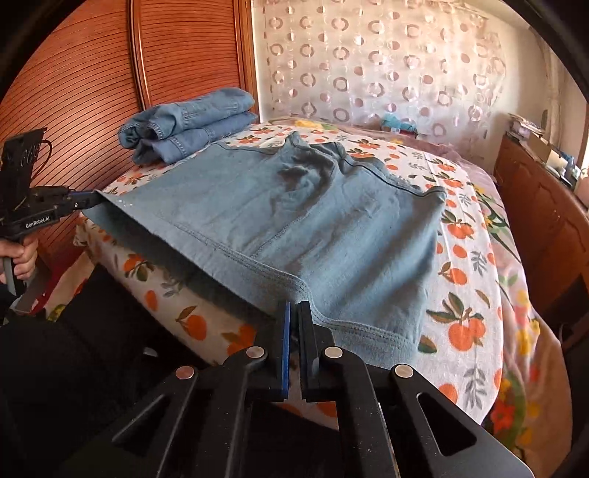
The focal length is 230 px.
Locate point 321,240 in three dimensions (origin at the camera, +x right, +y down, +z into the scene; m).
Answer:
(0.024, -0.009, 0.188)

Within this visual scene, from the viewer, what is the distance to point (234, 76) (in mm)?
973

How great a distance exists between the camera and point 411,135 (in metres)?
1.433

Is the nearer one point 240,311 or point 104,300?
point 240,311

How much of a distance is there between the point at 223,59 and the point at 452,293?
134.1cm

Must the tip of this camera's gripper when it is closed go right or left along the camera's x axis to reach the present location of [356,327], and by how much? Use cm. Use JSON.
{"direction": "right", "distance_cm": 3.7}

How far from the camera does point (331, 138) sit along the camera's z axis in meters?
0.409

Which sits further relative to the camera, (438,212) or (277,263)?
(438,212)

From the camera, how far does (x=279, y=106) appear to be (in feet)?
6.155

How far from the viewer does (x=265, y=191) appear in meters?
0.252

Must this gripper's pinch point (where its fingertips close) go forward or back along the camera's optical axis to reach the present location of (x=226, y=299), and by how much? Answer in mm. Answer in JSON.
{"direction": "forward", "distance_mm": 34}

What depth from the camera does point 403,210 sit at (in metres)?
0.220

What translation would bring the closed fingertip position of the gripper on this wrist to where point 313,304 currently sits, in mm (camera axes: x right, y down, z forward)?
(13, -3, 14)

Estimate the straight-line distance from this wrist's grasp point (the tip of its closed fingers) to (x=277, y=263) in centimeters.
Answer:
5.3

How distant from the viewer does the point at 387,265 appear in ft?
0.544

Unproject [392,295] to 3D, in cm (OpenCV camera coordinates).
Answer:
(7.1, 3.1, 14.9)

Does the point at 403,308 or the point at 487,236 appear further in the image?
the point at 487,236

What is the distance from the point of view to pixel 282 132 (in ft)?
1.436

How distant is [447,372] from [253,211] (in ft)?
0.717

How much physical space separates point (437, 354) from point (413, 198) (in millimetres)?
178

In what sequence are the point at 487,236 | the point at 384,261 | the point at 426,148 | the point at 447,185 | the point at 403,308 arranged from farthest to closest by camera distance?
1. the point at 426,148
2. the point at 447,185
3. the point at 487,236
4. the point at 384,261
5. the point at 403,308

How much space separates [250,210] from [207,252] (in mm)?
73

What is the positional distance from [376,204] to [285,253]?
115mm

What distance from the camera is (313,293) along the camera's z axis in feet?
0.493

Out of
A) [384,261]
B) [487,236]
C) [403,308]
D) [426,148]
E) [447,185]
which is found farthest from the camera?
[426,148]

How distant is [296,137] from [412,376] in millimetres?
364

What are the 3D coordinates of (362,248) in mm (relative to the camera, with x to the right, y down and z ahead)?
(58, -3, 182)
